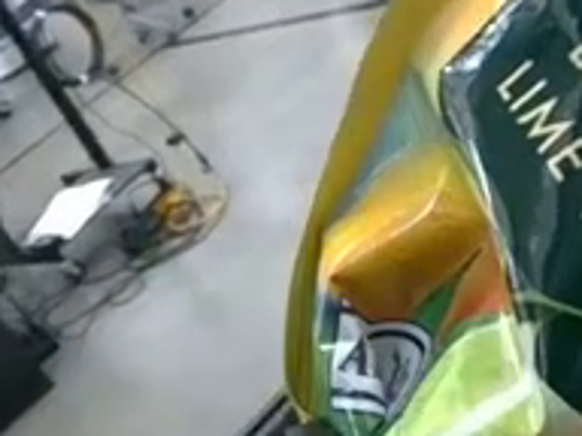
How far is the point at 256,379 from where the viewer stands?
7.306 ft

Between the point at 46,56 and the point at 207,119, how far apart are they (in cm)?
80.7

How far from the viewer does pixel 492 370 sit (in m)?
0.088

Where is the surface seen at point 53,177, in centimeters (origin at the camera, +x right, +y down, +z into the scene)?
(-92.5, -15.3, 384.4)

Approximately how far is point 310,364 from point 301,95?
359.6cm

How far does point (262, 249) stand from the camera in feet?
9.103

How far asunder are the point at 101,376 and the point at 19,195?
1452 millimetres

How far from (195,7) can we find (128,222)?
2.449 meters

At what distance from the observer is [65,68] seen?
11.767ft

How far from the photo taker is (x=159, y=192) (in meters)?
3.347

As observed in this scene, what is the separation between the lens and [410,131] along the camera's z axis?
9.3cm

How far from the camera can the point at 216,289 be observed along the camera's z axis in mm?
2715

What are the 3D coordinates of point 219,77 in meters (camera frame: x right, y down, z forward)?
(-0.312, -0.606, 4.363)

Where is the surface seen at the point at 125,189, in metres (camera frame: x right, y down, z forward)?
(-0.559, -0.092, 3.347)

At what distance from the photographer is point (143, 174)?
3.394m

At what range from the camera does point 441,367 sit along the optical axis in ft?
0.297
